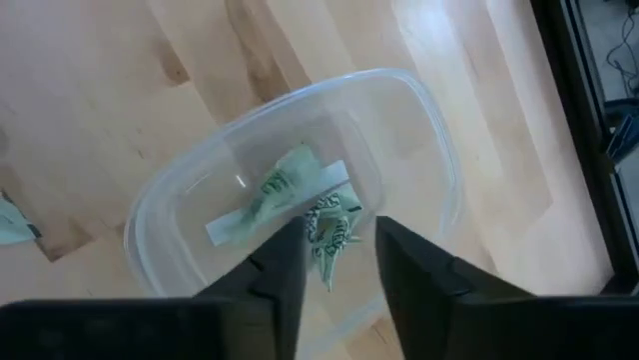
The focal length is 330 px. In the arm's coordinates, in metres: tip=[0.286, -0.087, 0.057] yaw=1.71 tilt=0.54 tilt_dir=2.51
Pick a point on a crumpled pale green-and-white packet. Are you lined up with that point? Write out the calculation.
Crumpled pale green-and-white packet: at (331, 232)
Where the gripper would land: (286, 216)
Gap right in the image ≈ 0.019 m
Gap up in the image ≈ -0.008 m
Image right, in the arm's axes = (cos(yaw), sin(yaw)) = (cos(1.71), sin(1.71)) = (-0.139, 0.990)
Image up, in the arm's axes = (-sin(yaw), cos(yaw)) = (-0.990, -0.139)
Move = gap right × image right + gap up × image up = 0.019 × (-0.139, 0.990) + (-0.008) × (-0.990, -0.139) = (0.005, 0.020) m
New position = tip + move = (0.286, -0.087) + (0.005, 0.020) = (0.291, -0.067) m
Distance to move = √(0.005² + 0.020²) = 0.021 m
Lined up (within 0.02 m)? 0.021 ≥ 0.02, so no
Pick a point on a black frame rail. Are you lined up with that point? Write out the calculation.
Black frame rail: at (589, 110)
Where the gripper would land: (286, 216)
Gap right in the image ≈ 0.263 m
Gap up in the image ≈ 0.079 m
Image right, in the arm's axes = (cos(yaw), sin(yaw)) = (cos(1.71), sin(1.71)) = (-0.139, 0.990)
Image up, in the arm's axes = (-sin(yaw), cos(yaw)) = (-0.990, -0.139)
Move = gap right × image right + gap up × image up = 0.263 × (-0.139, 0.990) + 0.079 × (-0.990, -0.139) = (-0.115, 0.249) m
New position = tip + move = (0.286, -0.087) + (-0.115, 0.249) = (0.171, 0.162) m
Distance to move = √((-0.115)² + 0.249²) = 0.274 m
Lined up (within 0.02 m)? 0.274 ≥ 0.02, so no
